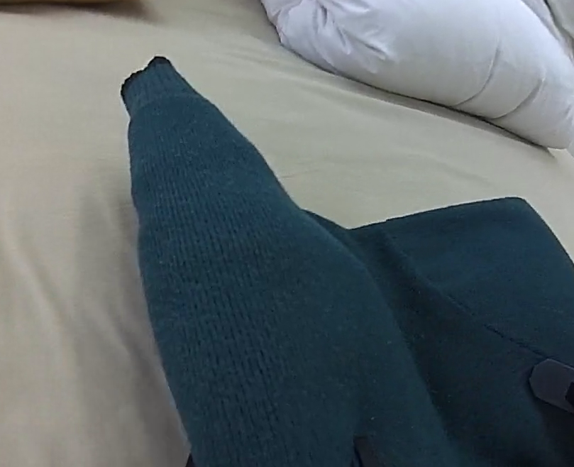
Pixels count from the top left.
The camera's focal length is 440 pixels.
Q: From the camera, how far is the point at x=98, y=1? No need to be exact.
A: 438 millimeters.
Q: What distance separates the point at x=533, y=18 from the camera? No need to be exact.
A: The point at x=533, y=18 sits about 518 millimeters away.
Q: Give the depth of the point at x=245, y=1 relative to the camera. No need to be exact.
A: 666 millimeters or so.
